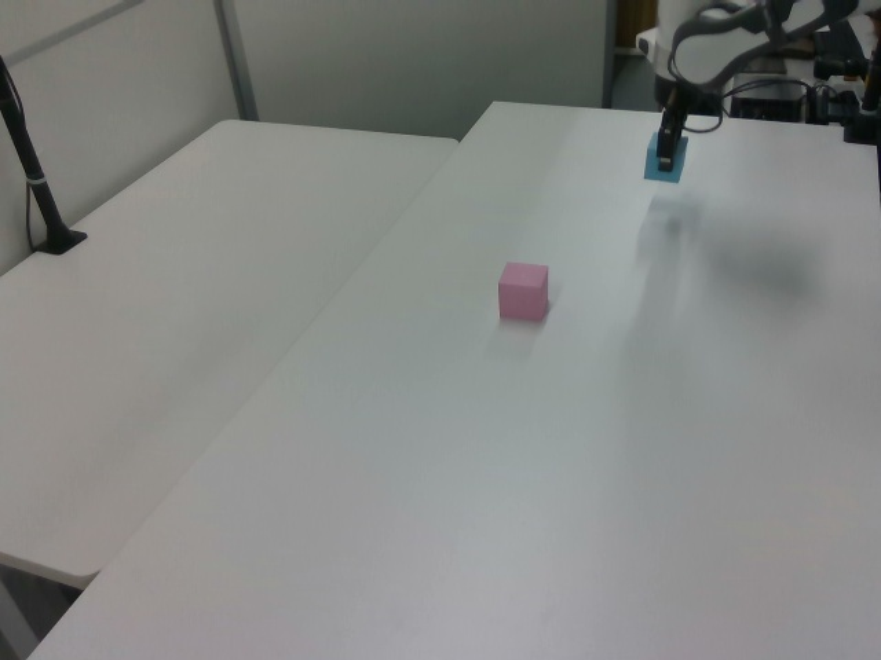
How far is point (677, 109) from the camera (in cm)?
132.9
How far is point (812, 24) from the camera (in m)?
1.019
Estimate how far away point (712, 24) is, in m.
1.110
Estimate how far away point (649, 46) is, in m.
1.311
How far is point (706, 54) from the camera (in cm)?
111.5
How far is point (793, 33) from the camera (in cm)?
103.9
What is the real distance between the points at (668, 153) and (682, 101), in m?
0.091
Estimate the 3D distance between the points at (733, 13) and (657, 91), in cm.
21.6
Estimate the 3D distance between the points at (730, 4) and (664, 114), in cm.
24.5
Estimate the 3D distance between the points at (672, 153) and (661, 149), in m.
0.019
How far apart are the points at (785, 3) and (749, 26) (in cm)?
5.2
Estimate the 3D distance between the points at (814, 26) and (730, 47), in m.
0.106
